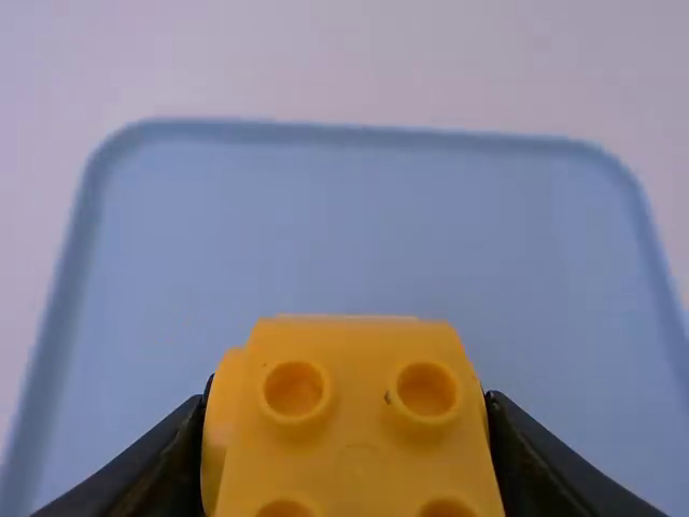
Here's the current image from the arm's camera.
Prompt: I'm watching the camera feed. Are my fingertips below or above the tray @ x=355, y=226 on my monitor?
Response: below

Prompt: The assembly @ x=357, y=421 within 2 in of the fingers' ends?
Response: yes

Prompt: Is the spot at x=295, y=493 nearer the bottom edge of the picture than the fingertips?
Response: yes

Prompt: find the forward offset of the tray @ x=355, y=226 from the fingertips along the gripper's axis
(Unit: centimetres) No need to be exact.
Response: 12

